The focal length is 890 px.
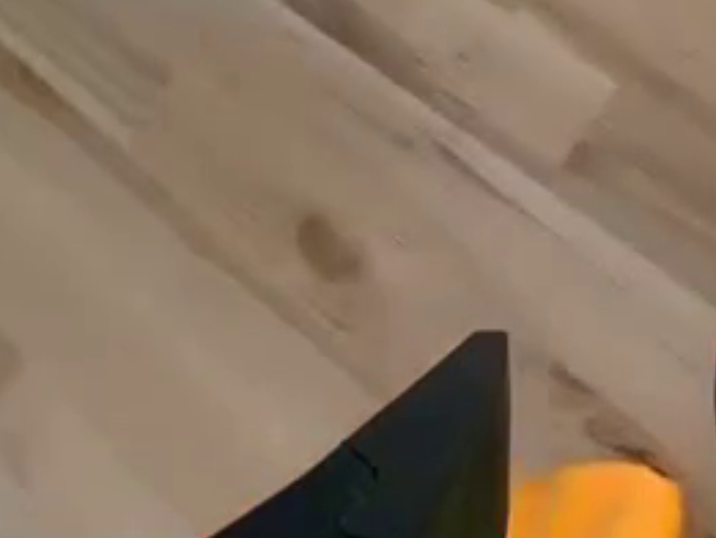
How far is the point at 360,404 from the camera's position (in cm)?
32.8

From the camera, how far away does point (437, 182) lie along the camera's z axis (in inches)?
12.70

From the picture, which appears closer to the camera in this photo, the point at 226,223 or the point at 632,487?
the point at 632,487

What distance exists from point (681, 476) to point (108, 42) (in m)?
0.30

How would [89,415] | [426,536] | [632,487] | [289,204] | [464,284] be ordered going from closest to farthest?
[426,536] < [632,487] < [464,284] < [289,204] < [89,415]

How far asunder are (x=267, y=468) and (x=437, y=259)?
0.10 meters

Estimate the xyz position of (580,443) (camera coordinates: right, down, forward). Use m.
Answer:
(0.073, 0.057, 0.285)

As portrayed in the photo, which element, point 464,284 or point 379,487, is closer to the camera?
point 379,487

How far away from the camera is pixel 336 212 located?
34.2 centimetres

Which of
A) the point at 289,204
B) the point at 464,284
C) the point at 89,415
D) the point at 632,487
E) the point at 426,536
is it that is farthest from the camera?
the point at 89,415

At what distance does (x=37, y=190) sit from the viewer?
420mm

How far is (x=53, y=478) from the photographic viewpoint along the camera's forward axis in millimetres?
393

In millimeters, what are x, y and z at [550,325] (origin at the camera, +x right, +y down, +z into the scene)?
(65, 19, 295)

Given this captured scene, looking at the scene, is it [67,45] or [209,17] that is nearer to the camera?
[209,17]

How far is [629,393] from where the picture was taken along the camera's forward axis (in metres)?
0.28

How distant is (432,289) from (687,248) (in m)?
0.09

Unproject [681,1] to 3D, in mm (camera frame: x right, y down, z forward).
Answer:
(109, -91, 284)

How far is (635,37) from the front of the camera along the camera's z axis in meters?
0.29

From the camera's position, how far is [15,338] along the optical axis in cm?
41.4

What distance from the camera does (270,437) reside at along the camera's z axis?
1.131 feet

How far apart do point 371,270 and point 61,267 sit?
148 mm

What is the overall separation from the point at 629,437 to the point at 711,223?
0.07 m

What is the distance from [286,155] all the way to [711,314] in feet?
0.57
